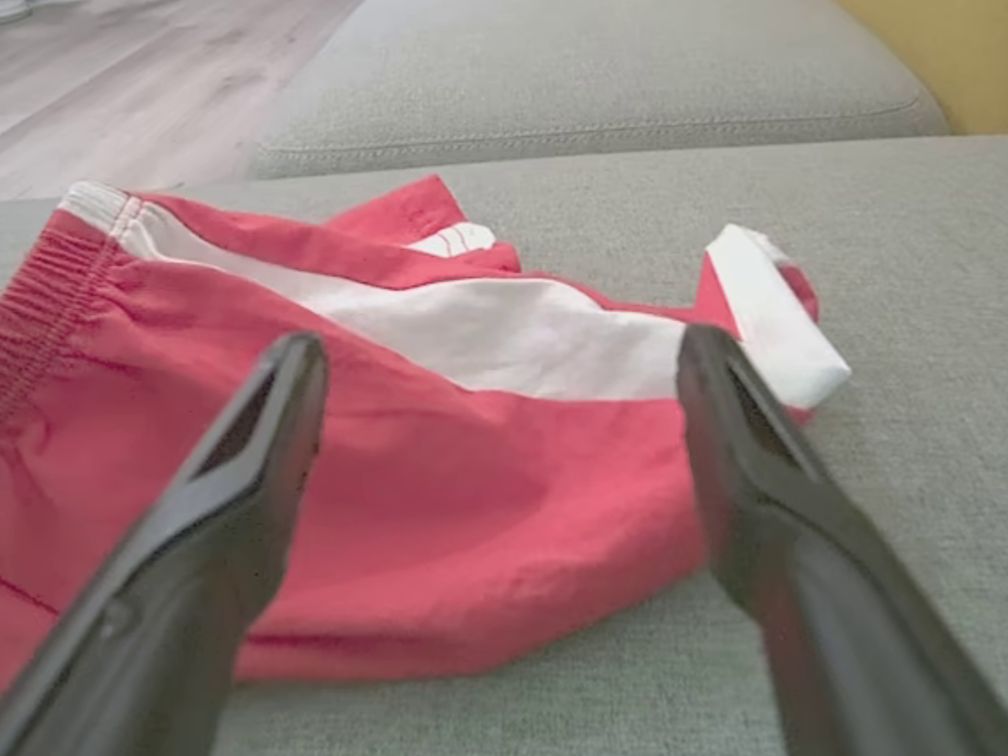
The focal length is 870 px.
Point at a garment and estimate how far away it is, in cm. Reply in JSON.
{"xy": [499, 522], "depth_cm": 21.6}
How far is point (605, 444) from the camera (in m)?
0.223
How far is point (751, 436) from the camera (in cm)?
8.8
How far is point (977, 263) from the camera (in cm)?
33.3
